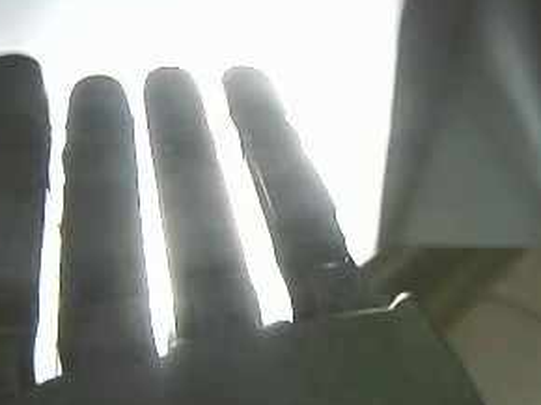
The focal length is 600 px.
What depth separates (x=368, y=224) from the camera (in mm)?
994

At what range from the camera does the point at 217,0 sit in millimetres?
455

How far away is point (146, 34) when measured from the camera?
0.413 meters

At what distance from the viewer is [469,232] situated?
3.703 ft

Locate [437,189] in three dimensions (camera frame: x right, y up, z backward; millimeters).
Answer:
(310, 24, -1075)

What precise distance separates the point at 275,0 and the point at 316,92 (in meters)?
0.154

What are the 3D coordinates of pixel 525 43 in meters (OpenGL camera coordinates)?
(0.418, 0.261, -0.942)

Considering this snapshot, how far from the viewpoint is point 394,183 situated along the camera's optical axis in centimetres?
103.1

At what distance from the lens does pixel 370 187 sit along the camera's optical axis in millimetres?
930

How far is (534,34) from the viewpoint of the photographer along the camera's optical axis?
0.932 meters

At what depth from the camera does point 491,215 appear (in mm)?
1112

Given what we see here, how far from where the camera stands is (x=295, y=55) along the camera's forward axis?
58.4 cm

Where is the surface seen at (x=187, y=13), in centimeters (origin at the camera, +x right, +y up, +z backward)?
(-5.8, 13.3, -43.5)
